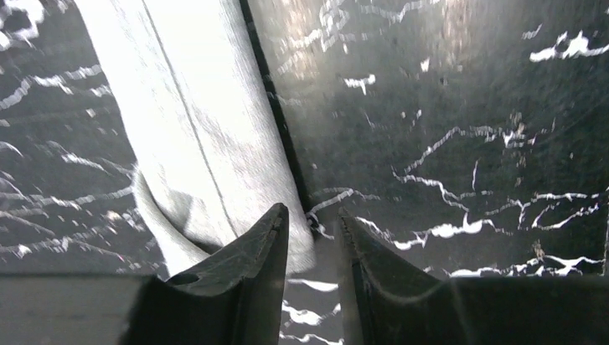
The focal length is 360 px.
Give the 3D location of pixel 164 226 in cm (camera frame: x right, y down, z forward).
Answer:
(-9.0, 3.5, 23.5)

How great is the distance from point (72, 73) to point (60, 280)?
0.229 meters

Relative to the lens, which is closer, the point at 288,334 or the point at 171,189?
the point at 171,189

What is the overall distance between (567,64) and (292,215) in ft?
0.548

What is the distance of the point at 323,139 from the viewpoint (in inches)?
8.21

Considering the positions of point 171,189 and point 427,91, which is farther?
point 171,189

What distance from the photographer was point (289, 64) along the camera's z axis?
0.651 ft

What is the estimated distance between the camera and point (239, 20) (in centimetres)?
18.5

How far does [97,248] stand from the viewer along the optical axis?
25.7 cm

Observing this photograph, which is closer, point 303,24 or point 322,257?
point 303,24

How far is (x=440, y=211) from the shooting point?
21.2 cm

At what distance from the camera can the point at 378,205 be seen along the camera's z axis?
21.6cm

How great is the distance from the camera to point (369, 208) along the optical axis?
217 millimetres

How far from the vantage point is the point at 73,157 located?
0.237 meters

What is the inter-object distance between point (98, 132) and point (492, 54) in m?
0.233

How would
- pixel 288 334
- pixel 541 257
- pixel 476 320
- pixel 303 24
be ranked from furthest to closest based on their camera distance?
pixel 288 334
pixel 541 257
pixel 303 24
pixel 476 320

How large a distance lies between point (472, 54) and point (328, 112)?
8.0cm

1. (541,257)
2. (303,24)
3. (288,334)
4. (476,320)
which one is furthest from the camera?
(288,334)

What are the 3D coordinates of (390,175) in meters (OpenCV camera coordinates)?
(0.050, 0.002, 0.209)

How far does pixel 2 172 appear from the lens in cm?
24.9

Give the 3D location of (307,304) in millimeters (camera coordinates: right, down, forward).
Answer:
(3, 89, 246)

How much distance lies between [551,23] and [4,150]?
0.334 m

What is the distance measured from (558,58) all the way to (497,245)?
10.9 centimetres
